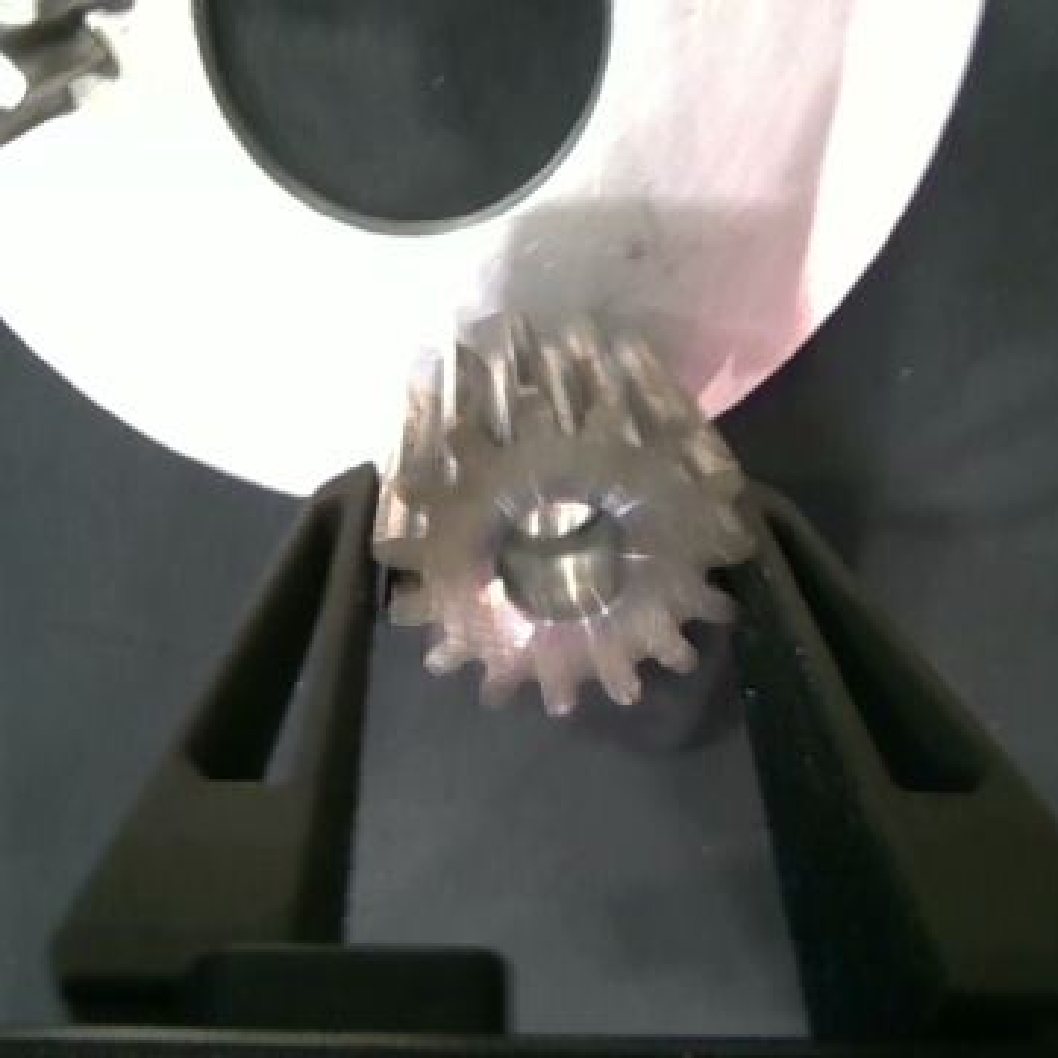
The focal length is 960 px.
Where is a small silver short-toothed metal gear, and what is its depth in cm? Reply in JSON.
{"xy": [562, 527], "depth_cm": 11.1}
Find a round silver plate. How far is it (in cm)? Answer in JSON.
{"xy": [236, 312], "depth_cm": 13.9}
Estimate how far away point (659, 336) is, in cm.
14.1
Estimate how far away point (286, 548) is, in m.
0.105
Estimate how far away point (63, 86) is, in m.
0.108
